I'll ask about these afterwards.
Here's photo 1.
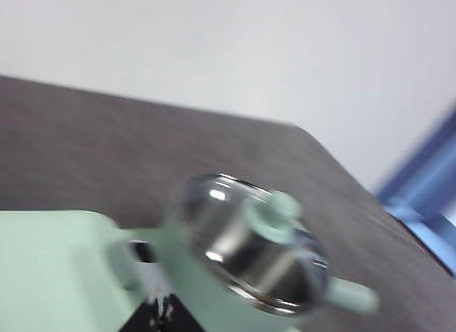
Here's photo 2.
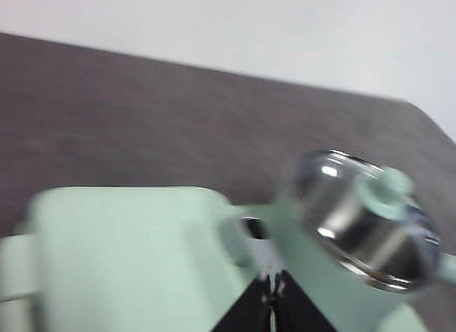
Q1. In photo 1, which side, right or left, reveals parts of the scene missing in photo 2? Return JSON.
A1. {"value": "right"}

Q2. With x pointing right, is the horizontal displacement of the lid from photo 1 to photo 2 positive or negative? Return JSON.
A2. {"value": "positive"}

